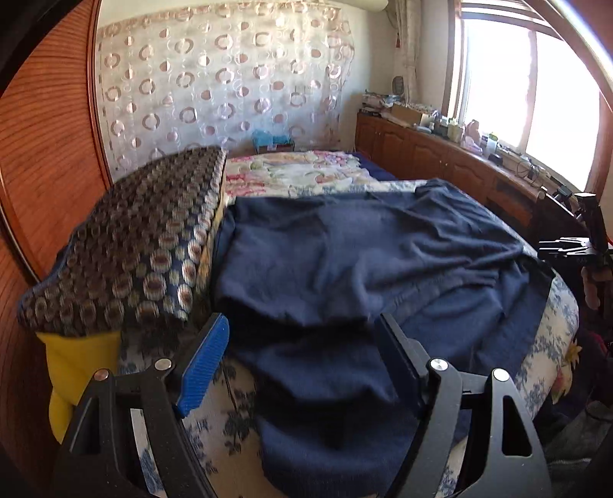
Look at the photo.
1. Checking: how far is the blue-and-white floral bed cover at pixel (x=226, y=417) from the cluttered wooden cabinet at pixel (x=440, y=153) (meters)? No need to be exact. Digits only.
1.76
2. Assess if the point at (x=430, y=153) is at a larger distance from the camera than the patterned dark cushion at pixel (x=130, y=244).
yes
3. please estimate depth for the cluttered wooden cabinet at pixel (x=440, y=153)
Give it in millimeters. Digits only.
1301
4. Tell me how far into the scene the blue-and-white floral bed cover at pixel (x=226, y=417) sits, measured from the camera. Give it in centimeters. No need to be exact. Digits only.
13
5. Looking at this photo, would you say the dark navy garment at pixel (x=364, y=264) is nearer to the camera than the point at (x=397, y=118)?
yes
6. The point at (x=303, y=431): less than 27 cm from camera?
yes
